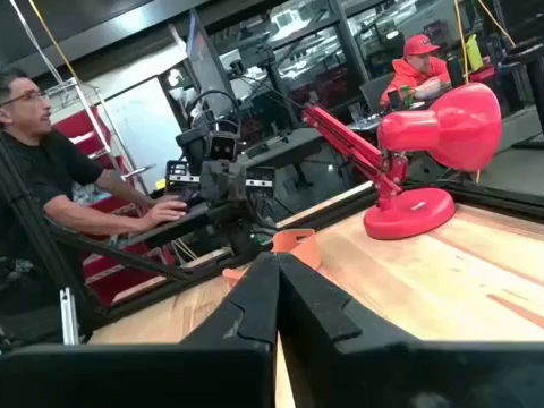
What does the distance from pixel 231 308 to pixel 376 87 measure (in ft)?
12.43

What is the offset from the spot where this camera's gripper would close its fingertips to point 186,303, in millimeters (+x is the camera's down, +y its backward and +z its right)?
(170, -580, -166)

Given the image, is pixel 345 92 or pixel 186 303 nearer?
pixel 186 303

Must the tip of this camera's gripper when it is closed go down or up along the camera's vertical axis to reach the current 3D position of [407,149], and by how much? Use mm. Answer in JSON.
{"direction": "up", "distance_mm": 97}

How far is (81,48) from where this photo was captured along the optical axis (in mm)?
2646

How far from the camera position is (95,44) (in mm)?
2677

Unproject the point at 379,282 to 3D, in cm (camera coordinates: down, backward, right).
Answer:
(10.5, -50.3, 14.1)

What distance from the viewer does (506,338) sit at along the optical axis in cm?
34.0

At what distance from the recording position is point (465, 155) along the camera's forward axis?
52.7cm

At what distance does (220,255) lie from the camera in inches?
32.28

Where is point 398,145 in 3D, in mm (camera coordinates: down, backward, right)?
(-82, -536, 177)

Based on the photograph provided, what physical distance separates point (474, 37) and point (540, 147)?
1084 mm

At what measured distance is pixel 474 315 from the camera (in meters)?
0.38

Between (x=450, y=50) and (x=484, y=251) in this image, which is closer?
(x=484, y=251)

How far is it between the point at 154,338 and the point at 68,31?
2850 mm

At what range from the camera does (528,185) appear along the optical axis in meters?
2.56

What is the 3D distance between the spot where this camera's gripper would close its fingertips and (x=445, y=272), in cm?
42.2

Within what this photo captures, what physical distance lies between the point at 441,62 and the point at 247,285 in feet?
11.22

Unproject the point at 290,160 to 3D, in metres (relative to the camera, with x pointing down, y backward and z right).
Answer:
(-0.145, -1.239, 0.059)

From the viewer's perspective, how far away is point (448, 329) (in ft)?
1.23

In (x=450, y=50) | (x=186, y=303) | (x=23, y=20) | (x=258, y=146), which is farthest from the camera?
(x=450, y=50)

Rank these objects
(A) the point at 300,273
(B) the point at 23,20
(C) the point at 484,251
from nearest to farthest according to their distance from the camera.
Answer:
(A) the point at 300,273, (C) the point at 484,251, (B) the point at 23,20

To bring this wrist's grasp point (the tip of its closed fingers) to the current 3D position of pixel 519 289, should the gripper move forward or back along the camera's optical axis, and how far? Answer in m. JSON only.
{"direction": "forward", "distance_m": 0.283}

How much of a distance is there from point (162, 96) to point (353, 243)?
8.258 ft

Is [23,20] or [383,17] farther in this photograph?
[383,17]

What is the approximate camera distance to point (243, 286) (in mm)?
81

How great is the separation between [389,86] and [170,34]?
187.7 cm
